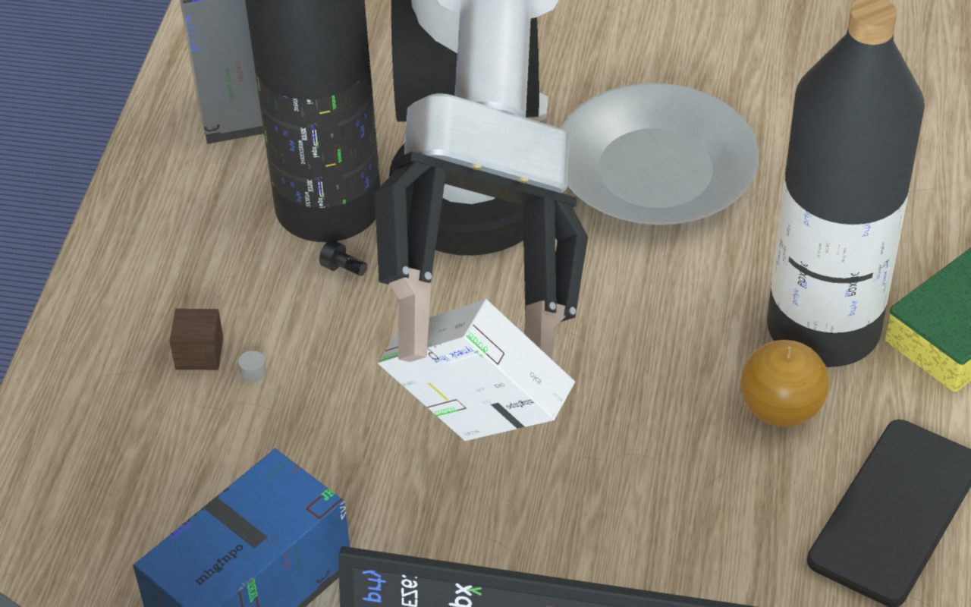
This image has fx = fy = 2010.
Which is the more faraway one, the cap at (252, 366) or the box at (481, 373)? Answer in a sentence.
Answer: The cap is more distant.
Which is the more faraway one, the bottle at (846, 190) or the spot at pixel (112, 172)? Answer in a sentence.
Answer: The spot at pixel (112, 172) is more distant.
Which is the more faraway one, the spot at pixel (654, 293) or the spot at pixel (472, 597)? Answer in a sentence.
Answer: The spot at pixel (654, 293) is more distant.
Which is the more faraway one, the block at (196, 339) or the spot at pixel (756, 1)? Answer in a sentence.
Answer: The spot at pixel (756, 1) is more distant.
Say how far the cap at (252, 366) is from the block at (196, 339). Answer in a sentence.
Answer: I get 0.05 meters.
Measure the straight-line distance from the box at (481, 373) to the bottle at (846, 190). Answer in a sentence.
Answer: I'd say 0.38 meters.
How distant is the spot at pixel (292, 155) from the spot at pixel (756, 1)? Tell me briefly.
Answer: approx 0.49 meters
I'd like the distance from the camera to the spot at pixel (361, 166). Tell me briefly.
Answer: Depth: 1.58 meters.
